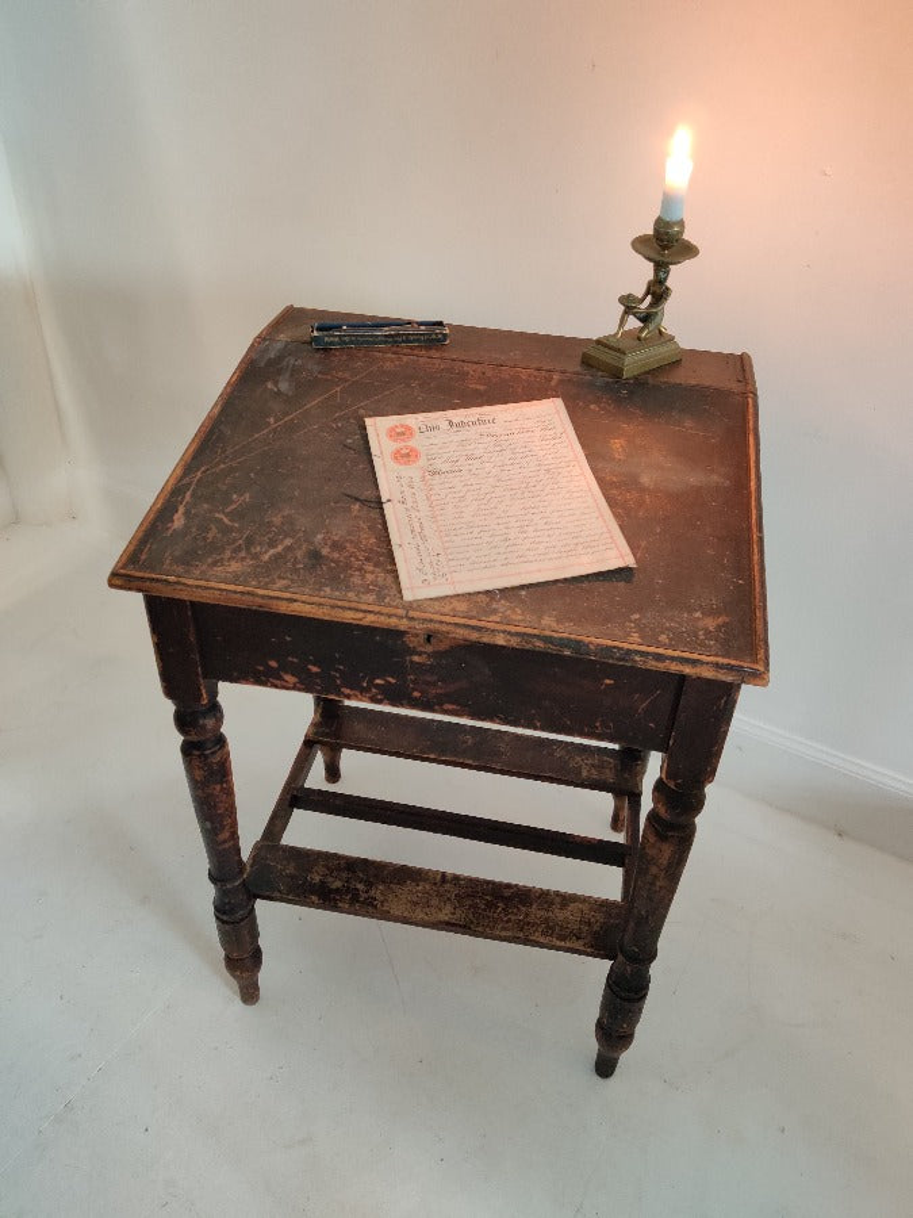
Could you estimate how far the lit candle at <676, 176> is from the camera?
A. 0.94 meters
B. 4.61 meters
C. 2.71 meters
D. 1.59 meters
D. 1.59 meters
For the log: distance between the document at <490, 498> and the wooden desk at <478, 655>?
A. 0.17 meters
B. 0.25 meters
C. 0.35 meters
A. 0.17 meters
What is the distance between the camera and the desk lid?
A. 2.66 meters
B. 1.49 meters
B. 1.49 meters
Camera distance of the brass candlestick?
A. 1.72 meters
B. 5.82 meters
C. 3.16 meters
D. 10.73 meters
A. 1.72 meters
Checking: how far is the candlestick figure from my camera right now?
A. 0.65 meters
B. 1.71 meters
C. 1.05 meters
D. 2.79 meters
B. 1.71 meters
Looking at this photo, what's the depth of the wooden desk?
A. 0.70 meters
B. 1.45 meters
B. 1.45 meters
